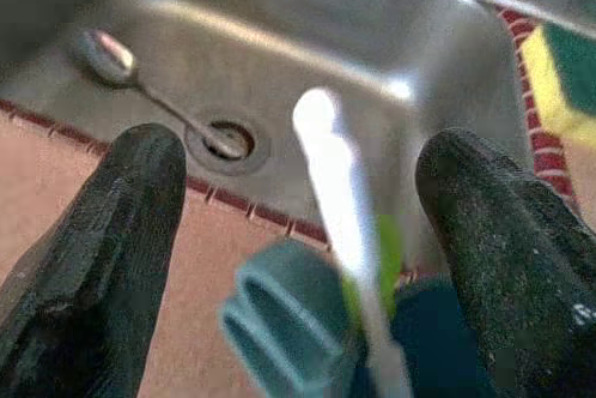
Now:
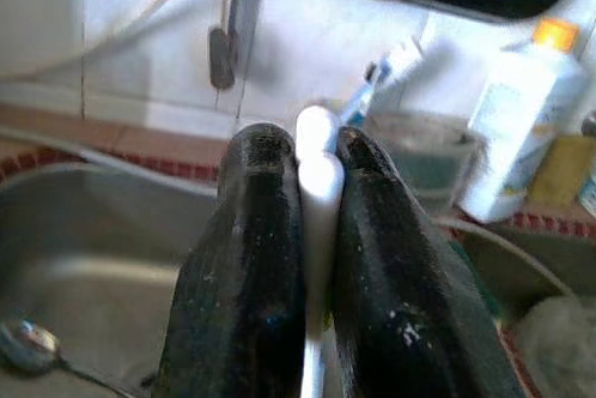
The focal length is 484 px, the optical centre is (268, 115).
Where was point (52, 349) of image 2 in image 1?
[130, 67]
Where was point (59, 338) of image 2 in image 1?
[138, 60]
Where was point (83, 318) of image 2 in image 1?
[165, 53]
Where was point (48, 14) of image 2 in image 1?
out of view
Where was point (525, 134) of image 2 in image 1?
out of view
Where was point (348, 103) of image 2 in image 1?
out of view
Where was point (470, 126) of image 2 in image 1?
out of view
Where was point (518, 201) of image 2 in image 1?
out of view
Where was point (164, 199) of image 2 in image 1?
out of view
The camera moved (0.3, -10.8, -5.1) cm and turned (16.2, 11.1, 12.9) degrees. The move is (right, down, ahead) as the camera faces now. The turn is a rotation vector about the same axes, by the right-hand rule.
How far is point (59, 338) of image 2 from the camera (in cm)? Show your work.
Same point in image 1: (138, 60)
Lens distortion: small
Corrected for the turn = (138, 60) rotated by (-16.2, -11.1, -12.9) degrees = (33, 243)
Parallax in y = 243 − 338 = -95 px
Pixels from centre = 243 − 115 = 128 px
Depth = (focal length × move down − pixels from centre × move ahead) ÷ parallax = (484 × (-10.8) − 128 × (-5.1)) ÷ (-95) = (-5227.2 − (-652.8)) ÷ (-95) = -4574.4 ÷ (-95) = 48.2 cm
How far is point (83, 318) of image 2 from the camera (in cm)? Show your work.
Same point in image 1: (165, 53)
Lens distortion: small
Corrected for the turn = (165, 53) rotated by (-16.2, -11.1, -12.9) degrees = (63, 228)
Parallax in y = 228 − 318 = -90 px
Pixels from centre = 228 − 115 = 113 px
Depth = (focal length × move down − pixels from centre × move ahead) ÷ parallax = (484 × (-10.8) − 113 × (-5.1)) ÷ (-90) = (-5227.2 − (-576.3)) ÷ (-90) = -4650.9 ÷ (-90) = 51.7 cm
